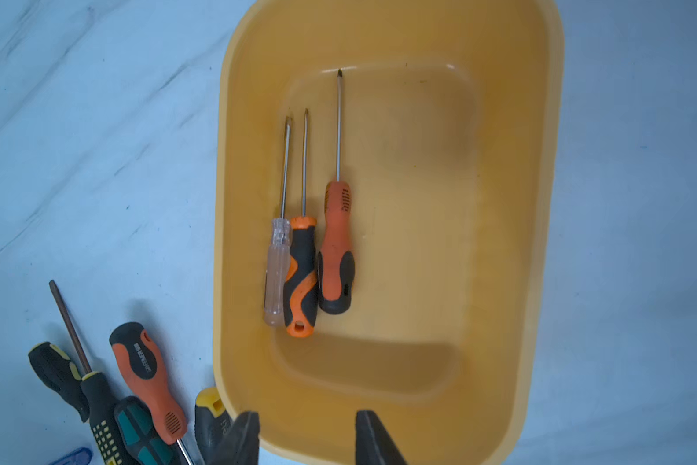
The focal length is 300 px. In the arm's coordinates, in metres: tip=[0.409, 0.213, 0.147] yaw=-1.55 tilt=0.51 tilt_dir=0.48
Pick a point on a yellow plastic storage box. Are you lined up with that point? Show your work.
Yellow plastic storage box: at (451, 63)
Spot straight below the gripper: (350, 331)
Offset right in the picture ≈ 0.063 m
Offset up in the picture ≈ 0.166 m
Picture right, in the arm's axes = (cos(yaw), sin(yaw)) = (cos(-1.55), sin(-1.55)) = (0.021, -1.000)
Picture up, in the arm's axes = (-sin(yaw), cos(yaw)) = (1.000, 0.021)
Move = offset right × picture right + offset up × picture up = 0.063 × (0.021, -1.000) + 0.166 × (1.000, 0.021) = (0.167, -0.060) m
New position = tip + move = (0.409, 0.213) + (0.167, -0.060) = (0.576, 0.153) m
Distance to move = √(0.167² + (-0.060)²) = 0.177 m
Lined up (within 0.02 m)? 0.177 ≥ 0.02, so no
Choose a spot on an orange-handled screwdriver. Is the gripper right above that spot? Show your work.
Orange-handled screwdriver: at (137, 353)
Spot straight below the gripper: (350, 331)
Offset right in the picture ≈ -0.172 m
Offset up in the picture ≈ -0.024 m
Picture right, in the arm's axes = (cos(yaw), sin(yaw)) = (cos(-1.55), sin(-1.55)) = (0.021, -1.000)
Picture up, in the arm's axes = (-sin(yaw), cos(yaw)) = (1.000, 0.021)
Move = offset right × picture right + offset up × picture up = -0.172 × (0.021, -1.000) + (-0.024) × (1.000, 0.021) = (-0.028, 0.171) m
New position = tip + move = (0.409, 0.213) + (-0.028, 0.171) = (0.381, 0.384) m
Distance to move = √((-0.028)² + 0.171²) = 0.173 m
Lined up (within 0.02 m)? 0.173 ≥ 0.02, so no
